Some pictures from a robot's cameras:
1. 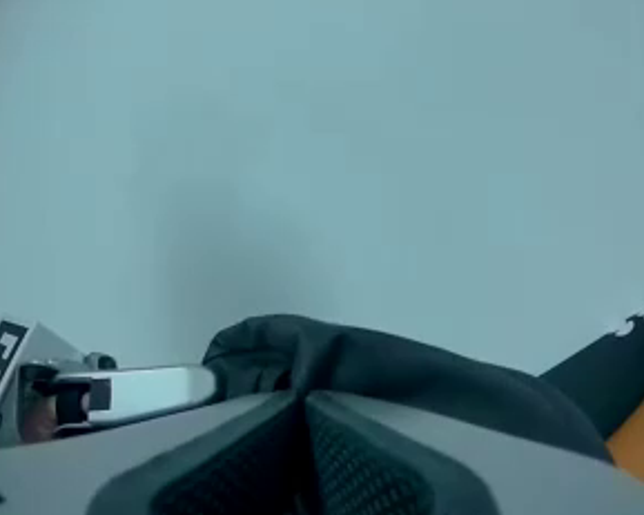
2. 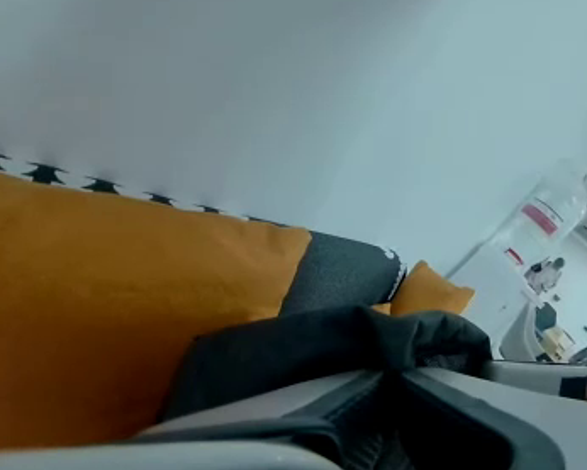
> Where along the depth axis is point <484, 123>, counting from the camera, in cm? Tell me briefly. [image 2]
Estimated at 43.1 centimeters.
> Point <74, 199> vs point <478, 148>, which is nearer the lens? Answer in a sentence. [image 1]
Point <478, 148> is the nearer one.
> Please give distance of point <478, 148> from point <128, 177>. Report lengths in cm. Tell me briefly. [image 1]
72.3 centimeters
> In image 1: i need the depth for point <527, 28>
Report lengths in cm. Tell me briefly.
52.3 centimeters, roughly.
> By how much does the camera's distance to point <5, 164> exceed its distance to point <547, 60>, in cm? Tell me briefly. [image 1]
Roughly 19.5 centimeters.
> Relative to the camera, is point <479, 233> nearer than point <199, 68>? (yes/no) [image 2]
No.
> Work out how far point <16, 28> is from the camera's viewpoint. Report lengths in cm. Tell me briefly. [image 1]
Roughly 69.7 centimeters.
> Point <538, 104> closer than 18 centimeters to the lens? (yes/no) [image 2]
No.
